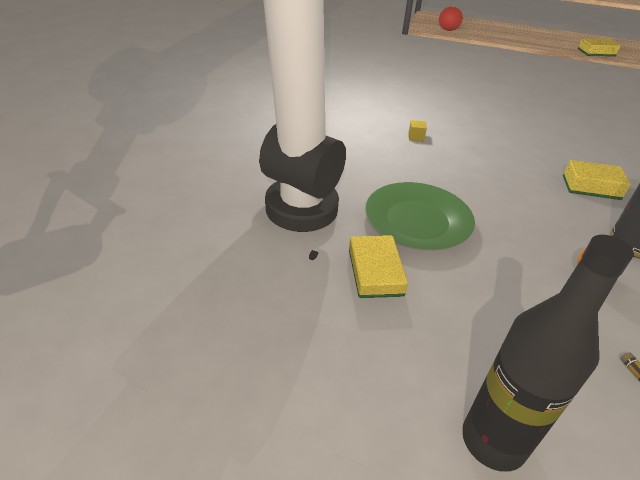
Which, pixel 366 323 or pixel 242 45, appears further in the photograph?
pixel 242 45

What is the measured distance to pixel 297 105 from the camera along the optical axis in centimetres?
67.5

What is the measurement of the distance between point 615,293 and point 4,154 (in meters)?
1.154

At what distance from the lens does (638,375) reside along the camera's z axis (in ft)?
2.021

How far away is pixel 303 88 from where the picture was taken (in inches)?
25.88

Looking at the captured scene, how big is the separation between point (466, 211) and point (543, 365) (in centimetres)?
48.6

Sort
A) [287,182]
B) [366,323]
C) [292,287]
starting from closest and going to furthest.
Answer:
1. [366,323]
2. [292,287]
3. [287,182]

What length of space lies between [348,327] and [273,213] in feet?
0.834

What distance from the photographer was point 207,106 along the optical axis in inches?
45.72

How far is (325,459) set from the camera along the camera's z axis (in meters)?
0.524

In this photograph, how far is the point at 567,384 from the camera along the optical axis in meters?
0.408

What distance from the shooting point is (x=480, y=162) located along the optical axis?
1.023 m

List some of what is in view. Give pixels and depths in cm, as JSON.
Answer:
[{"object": "sponge", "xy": [596, 180], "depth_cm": 92.1}]

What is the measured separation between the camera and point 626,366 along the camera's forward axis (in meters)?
0.634

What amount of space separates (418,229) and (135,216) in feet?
1.634

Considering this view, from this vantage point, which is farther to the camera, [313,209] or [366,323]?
[313,209]

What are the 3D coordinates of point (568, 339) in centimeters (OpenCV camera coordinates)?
(20.7, 8.3, 39.2)

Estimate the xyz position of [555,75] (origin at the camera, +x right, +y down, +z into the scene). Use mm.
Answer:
(715, -499, 1431)
